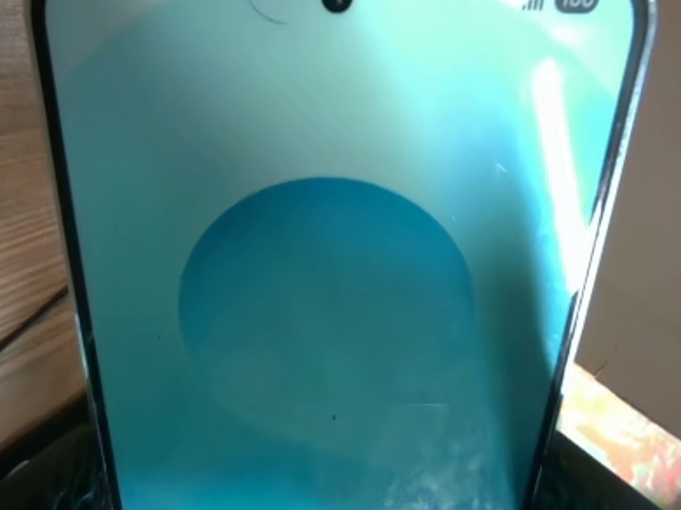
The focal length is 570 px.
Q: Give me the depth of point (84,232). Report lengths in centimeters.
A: 7.1 cm.
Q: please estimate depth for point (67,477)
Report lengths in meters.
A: 0.074 m.
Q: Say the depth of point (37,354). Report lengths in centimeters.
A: 34.9 cm.
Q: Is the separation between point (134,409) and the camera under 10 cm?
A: Yes.
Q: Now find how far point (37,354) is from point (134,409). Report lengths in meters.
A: 0.315 m.
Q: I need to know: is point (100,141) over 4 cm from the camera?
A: Yes.
